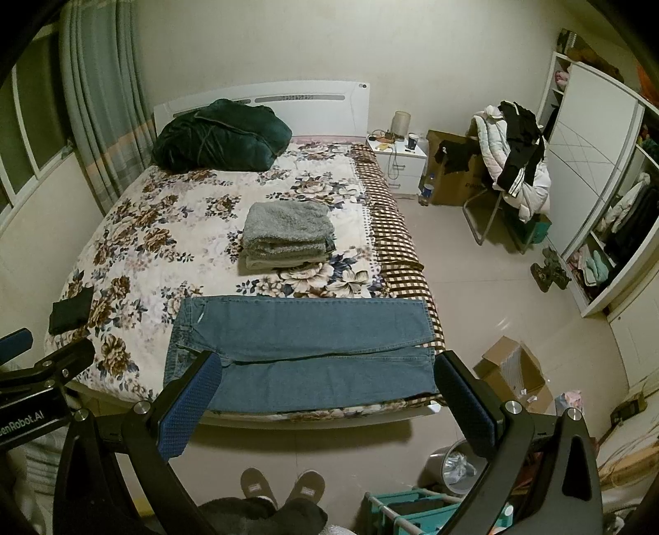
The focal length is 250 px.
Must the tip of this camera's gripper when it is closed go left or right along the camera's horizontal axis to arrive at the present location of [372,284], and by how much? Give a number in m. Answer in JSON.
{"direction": "right", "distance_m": 0.136}

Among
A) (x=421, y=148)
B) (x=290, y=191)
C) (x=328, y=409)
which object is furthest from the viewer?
(x=421, y=148)

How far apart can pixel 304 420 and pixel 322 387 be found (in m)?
0.104

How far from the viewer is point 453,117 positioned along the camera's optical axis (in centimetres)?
180.0

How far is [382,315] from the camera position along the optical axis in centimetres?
73.7

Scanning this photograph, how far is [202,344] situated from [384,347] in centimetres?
52.1

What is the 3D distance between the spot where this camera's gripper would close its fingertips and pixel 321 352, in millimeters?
559

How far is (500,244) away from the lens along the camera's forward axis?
1828mm

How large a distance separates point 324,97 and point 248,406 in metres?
2.101

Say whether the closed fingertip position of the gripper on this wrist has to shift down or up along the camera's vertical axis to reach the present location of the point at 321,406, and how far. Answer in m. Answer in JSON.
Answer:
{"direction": "down", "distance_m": 0.283}

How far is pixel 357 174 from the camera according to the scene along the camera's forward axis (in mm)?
1384

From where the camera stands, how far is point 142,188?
1327mm

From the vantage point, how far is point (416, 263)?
0.873 meters

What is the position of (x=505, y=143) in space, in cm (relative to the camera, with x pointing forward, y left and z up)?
(132.1, -127.9, 97.8)

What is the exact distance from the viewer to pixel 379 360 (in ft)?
2.153

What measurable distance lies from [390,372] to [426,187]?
5.954ft

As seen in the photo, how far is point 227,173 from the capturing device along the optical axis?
55.24 inches

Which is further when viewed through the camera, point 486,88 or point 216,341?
point 486,88

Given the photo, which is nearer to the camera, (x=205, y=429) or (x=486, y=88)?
(x=205, y=429)

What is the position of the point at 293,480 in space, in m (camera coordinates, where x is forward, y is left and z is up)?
(0.764, 0.143, -0.805)

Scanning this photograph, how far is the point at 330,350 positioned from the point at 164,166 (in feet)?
5.982

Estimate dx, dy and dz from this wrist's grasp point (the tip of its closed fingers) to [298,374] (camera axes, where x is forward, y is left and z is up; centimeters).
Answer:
(49.9, 8.0, -21.5)

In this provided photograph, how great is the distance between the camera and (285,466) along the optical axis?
803 millimetres

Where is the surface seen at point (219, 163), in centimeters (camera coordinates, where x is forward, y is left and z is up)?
(140.8, 70.0, 73.5)

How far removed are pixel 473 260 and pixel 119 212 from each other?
2.473 m

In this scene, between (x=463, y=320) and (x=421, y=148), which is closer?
(x=463, y=320)

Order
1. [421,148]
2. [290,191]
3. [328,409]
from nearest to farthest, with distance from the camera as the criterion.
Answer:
[328,409] < [290,191] < [421,148]
